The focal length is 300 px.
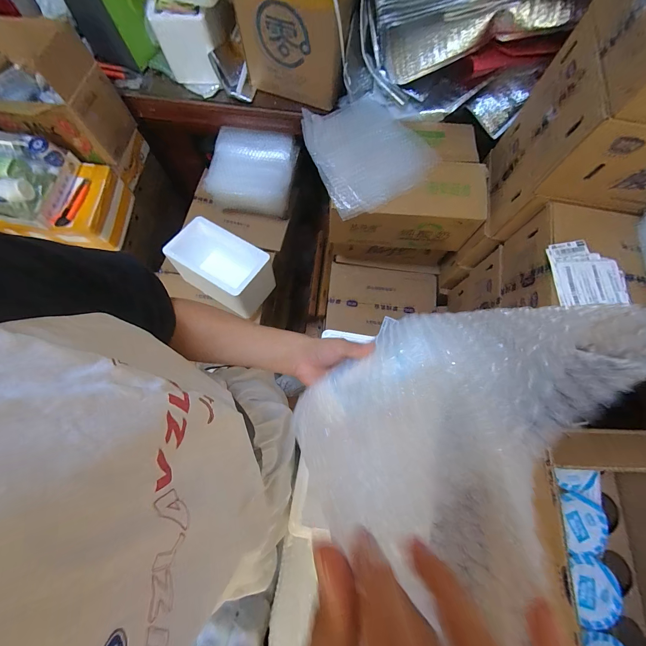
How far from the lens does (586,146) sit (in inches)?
19.41

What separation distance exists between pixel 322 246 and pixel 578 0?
32.75 inches

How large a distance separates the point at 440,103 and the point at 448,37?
0.427ft

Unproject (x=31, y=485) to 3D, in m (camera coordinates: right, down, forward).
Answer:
(-0.148, 0.083, 0.150)

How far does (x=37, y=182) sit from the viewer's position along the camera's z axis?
0.766 m

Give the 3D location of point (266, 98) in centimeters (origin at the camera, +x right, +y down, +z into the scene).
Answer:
(-16.9, -66.9, 88.4)

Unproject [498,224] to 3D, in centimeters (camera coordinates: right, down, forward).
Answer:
(42.3, -23.9, 71.5)

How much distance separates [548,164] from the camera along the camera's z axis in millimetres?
564

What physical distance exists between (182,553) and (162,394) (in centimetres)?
12.9

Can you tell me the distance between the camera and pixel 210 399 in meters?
0.296

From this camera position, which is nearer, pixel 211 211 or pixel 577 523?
pixel 577 523

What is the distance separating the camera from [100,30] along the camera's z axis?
2.831 ft

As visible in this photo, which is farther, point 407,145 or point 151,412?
point 407,145

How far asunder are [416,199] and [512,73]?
382 mm

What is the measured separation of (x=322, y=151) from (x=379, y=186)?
0.560 ft

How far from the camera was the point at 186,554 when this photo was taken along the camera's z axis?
245 mm

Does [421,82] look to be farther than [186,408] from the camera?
Yes

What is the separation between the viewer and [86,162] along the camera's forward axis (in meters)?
0.859

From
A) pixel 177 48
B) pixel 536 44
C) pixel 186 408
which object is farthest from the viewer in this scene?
pixel 177 48

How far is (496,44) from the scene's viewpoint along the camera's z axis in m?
0.697

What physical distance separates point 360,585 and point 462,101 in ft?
3.378

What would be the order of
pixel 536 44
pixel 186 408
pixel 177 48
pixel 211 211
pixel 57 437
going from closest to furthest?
pixel 57 437 → pixel 186 408 → pixel 536 44 → pixel 177 48 → pixel 211 211

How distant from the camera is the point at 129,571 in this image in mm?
186
